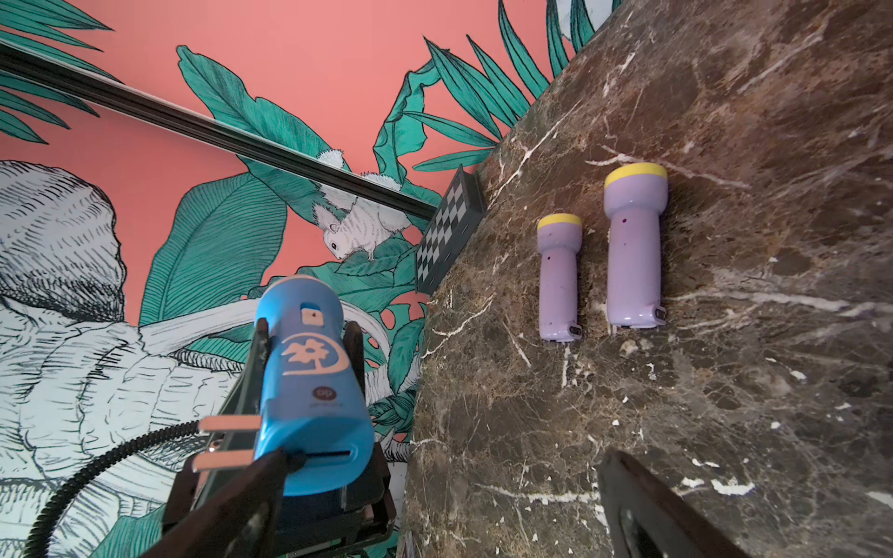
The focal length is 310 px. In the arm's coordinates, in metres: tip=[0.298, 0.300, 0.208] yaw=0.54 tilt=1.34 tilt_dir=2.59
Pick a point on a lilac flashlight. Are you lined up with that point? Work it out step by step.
Lilac flashlight: pixel (637, 182)
Going straight down, the gripper lands at: (775, 486)
Gap right in the picture: about 0.017 m, ignoring height (the point only appears left of the landing spot because of the viewpoint)
Gap up in the picture: about 0.192 m
Picture right, in the arm's axes = (cos(yaw), sin(yaw)) = (cos(0.54), sin(0.54)) = (0.858, 0.514)
Picture up, in the arm's axes = (-sin(yaw), cos(yaw)) = (-0.514, 0.858)
Move = gap right * picture right + gap up * picture up = 0.017 * (0.858, 0.514) + 0.192 * (-0.514, 0.858) = (-0.084, 0.173) m
New position = tip + move = (0.298, 0.300) + (-0.084, 0.173) = (0.214, 0.473) m
Distance to move = sqrt((-0.084)^2 + 0.173^2) = 0.192 m
Lined up (within 0.02 m)? 0.192 >= 0.02, so no
